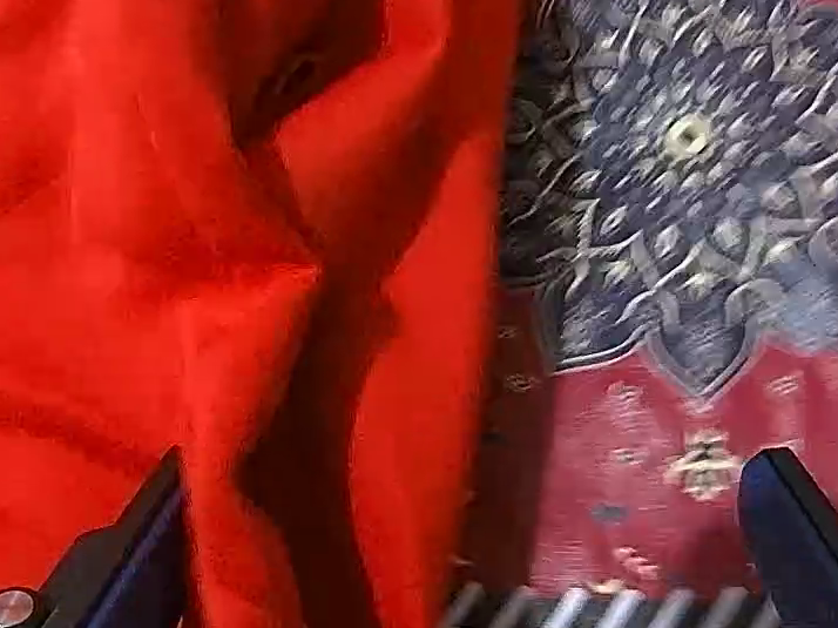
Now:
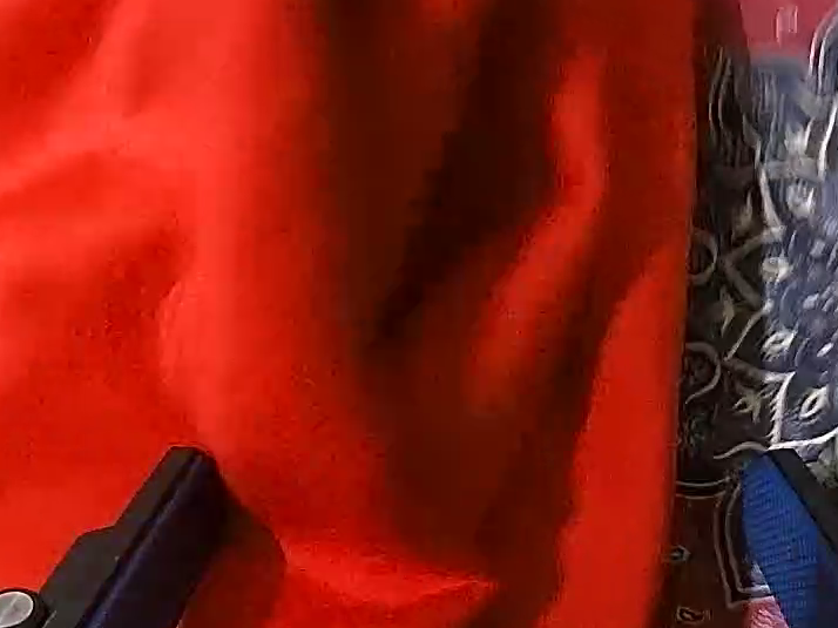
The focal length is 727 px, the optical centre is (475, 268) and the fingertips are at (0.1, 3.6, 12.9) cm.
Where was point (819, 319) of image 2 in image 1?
[618, 162]
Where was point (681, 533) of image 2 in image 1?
[507, 316]
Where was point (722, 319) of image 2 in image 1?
[540, 165]
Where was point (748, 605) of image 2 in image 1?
[567, 373]
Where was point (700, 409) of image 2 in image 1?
[521, 228]
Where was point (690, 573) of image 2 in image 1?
[516, 348]
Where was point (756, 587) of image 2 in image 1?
[573, 358]
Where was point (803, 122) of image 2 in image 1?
[611, 30]
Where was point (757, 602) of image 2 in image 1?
[575, 371]
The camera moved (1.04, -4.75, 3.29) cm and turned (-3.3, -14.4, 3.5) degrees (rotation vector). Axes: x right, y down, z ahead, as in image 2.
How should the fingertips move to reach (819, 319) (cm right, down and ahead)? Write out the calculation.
In image 1: (618, 162)
Lens distortion: significant, but it mostly cancels in the depth
Without the rotation = (618, 162) rotated by (3.3, 14.4, -3.5) degrees = (816, 92)
Shift in y = 92 - 319 = -227 px
Pixels from centre = 92 - 268 = -176 px
Depth = (focal length * move down - pixels from centre * move ahead) / shift = (727 * (-4.75) - (-176) * 3.29) / (-227) = (-3453.25 - (-579.04)) / (-227) = -2874.21 / (-227) = 12.7 cm
Right of the camera ≈ 6.6 cm
Down from the camera ≈ 1.0 cm
Offset = (right, down, depth) - fingertips = (6.6, 1.0, 12.7) - (0.1, 3.6, 12.9) = (6.5, -2.6, -0.2) cm
Is that point where the fingertips would close? no
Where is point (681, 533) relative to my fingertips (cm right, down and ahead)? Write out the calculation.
In image 1: (507, 316)
Lens distortion: too large to triangulate
Estimated depth ≈ 12.1 cm
Right of the camera ≈ 3.7 cm
Down from the camera ≈ 4.8 cm
Offset = (right, down, depth) - fingertips = (3.7, 4.8, 12.1) - (0.1, 3.6, 12.9) = (3.6, 1.2, -0.8) cm
Is that point where the fingertips would close? maybe
